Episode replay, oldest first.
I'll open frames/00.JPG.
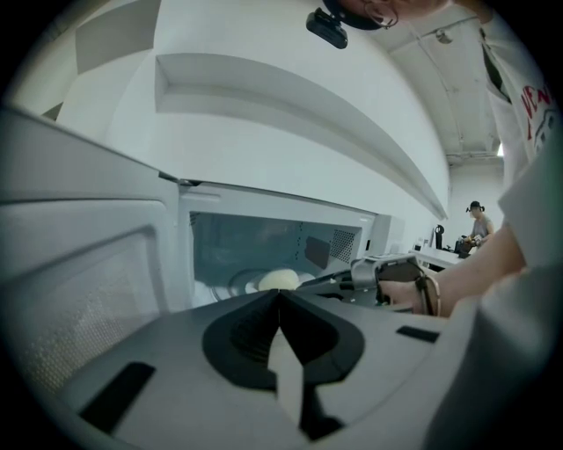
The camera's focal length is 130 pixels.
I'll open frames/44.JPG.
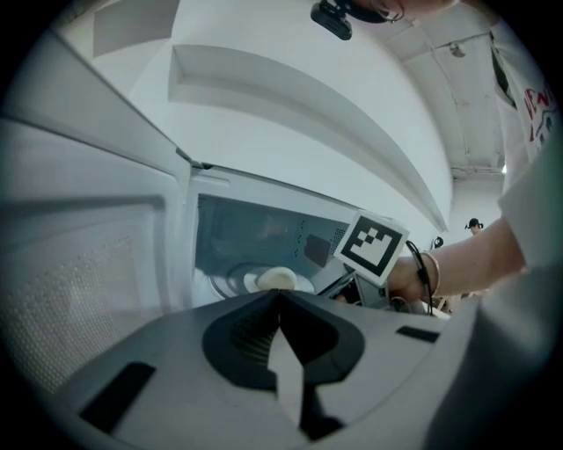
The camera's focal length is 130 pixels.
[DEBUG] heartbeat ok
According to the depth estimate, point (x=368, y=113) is 16.4 inches from the camera.
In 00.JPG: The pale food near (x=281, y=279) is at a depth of 9.8 inches.
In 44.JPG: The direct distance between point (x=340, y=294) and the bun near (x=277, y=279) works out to 4.9 inches.
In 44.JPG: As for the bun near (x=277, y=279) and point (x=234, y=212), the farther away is point (x=234, y=212).
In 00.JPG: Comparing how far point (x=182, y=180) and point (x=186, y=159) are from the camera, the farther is point (x=186, y=159).
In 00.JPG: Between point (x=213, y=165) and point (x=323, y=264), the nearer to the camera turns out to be point (x=323, y=264).
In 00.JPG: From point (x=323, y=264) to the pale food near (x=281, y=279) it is 5.2 inches.
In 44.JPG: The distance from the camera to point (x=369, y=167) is 26.2 inches.
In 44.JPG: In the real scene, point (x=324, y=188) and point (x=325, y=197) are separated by 16.7 inches, point to point.
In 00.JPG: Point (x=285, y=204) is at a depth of 6.4 inches.
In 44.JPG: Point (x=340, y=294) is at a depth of 6.1 inches.
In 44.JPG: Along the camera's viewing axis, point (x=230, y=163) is 16.4 inches out.
